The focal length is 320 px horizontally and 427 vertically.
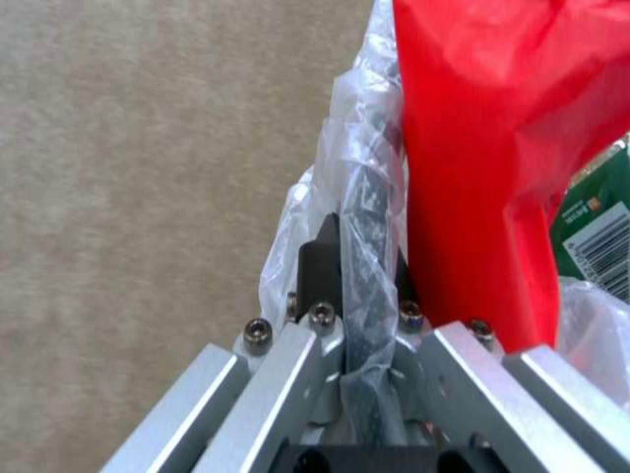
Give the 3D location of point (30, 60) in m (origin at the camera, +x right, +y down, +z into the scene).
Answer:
(-0.362, -0.171, 0.404)

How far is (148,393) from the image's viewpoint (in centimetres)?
31.2

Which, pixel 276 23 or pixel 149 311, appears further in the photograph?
pixel 276 23

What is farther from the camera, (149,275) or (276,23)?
(276,23)

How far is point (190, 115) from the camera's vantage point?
42.0cm

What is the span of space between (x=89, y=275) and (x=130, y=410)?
117 millimetres

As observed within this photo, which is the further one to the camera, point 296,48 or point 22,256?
point 296,48

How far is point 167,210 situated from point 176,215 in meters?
0.012

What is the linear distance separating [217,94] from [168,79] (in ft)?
0.220

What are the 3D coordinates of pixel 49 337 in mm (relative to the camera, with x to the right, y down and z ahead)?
(-260, 72, 311)

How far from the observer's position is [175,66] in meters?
0.441

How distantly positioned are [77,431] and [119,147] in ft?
0.780

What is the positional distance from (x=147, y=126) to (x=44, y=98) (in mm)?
125

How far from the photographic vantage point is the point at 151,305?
0.338 meters

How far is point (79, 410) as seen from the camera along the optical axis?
296mm

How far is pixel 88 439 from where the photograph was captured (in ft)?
0.954

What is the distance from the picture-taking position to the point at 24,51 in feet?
1.336

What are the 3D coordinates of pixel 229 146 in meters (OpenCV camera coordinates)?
(-0.110, -0.090, 0.415)

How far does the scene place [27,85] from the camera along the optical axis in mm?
393

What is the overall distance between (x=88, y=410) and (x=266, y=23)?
0.444m

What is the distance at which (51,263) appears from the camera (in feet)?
1.091
